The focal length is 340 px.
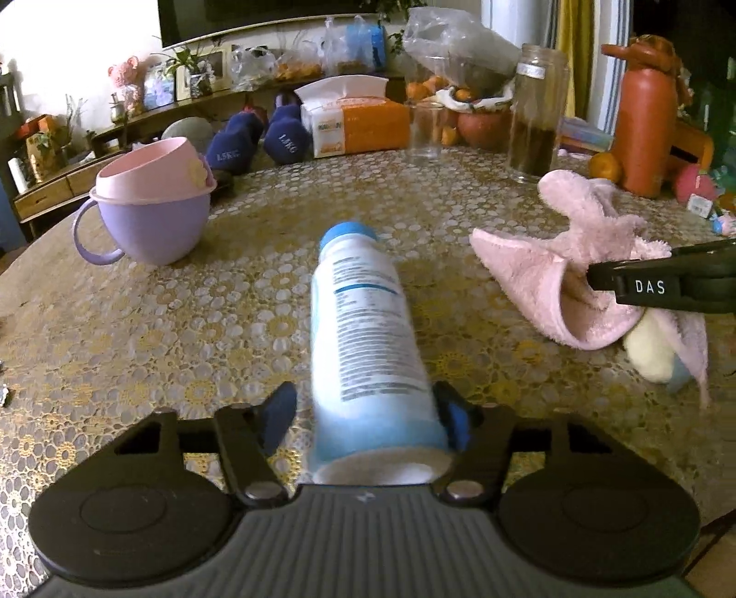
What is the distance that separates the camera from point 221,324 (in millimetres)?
220

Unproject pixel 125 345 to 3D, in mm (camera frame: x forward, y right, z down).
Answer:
(206, -174, 29)

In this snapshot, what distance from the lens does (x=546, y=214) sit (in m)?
0.33

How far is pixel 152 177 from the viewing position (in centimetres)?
20.7

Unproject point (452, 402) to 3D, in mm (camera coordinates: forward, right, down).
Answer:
(106, 29, 31)

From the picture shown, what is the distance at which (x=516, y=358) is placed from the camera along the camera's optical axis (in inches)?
7.55

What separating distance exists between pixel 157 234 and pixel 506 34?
1773mm

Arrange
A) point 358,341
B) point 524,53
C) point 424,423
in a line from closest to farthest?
1. point 424,423
2. point 358,341
3. point 524,53

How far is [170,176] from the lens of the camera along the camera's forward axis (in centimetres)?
21.8

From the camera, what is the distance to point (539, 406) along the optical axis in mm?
166

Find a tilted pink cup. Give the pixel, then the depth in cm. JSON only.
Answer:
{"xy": [152, 168], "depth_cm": 20.5}

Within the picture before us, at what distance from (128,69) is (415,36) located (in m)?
1.88

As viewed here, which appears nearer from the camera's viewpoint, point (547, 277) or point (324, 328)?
point (324, 328)

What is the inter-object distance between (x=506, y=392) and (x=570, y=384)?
44 millimetres

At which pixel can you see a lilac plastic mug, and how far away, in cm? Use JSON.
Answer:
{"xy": [147, 221], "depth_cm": 22.1}

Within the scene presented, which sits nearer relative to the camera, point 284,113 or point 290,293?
point 290,293

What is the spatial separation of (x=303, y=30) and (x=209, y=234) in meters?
1.76

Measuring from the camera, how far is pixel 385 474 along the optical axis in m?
0.10

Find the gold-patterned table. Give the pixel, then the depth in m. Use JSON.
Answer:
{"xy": [184, 331], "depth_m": 0.216}

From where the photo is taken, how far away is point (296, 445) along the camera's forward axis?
158 millimetres
